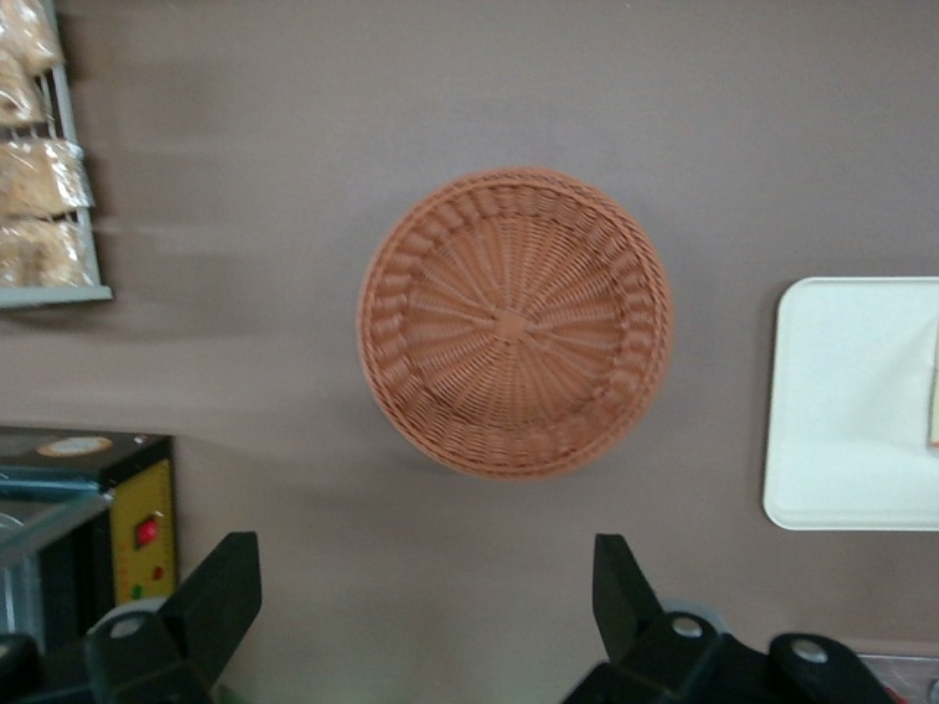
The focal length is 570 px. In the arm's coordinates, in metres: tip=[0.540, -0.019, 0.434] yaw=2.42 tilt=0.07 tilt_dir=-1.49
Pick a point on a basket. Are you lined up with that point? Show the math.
Basket: pixel (517, 304)
Where the gripper would land: (478, 361)
Offset right in the image ≈ 0.038 m
Offset up in the image ≈ 0.058 m
Image right, in the arm's axes = (cos(yaw), sin(yaw)) = (cos(2.42), sin(2.42)) = (-0.751, 0.661)
Image up, in the arm's axes = (-sin(yaw), cos(yaw)) = (-0.661, -0.751)
Move = offset right × image right + offset up × image up = 0.038 × (-0.751, 0.661) + 0.058 × (-0.661, -0.751) = (-0.067, -0.018) m
New position = tip + move = (0.540, -0.019) + (-0.067, -0.018) = (0.473, -0.037) m
Distance to move = √((-0.067)² + (-0.018)²) = 0.069 m
Lined up (within 0.02 m)? 0.069 ≥ 0.02, so no
